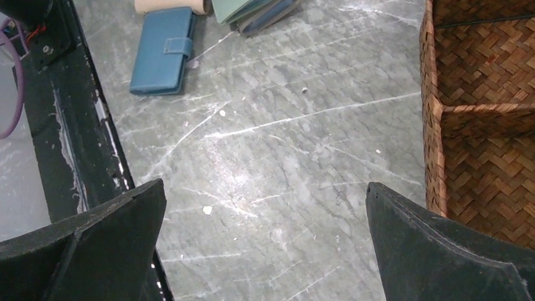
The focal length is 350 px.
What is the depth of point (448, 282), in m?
0.078
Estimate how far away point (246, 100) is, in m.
0.379
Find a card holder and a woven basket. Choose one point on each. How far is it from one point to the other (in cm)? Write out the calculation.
Card holder: at (165, 43), depth: about 40.8 cm
Woven basket: at (514, 29), depth: about 30.4 cm
Offset in the image plane: about 34.4 cm
Depth offset = 40.8 - 30.4 = 10.4 cm
Total distance = sqrt(offset in the image plane^2 + depth offset^2) = sqrt(34.4^2 + 10.4^2) = 35.9 cm
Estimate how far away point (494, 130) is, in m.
0.272
